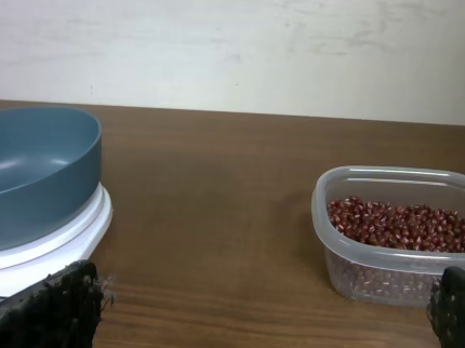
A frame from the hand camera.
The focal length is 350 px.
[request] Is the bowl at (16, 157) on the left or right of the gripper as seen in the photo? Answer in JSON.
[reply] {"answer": "left"}
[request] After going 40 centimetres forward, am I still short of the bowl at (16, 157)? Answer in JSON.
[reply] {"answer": false}
